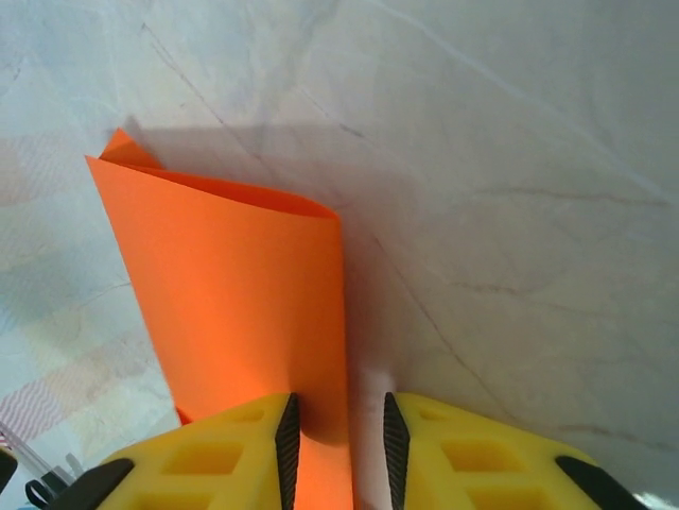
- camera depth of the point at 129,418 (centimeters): 21.8
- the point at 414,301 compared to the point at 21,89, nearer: point at 414,301
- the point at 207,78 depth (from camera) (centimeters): 9.0
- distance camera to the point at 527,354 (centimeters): 7.1
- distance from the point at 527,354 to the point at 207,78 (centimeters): 8.5
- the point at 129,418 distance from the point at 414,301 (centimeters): 20.0
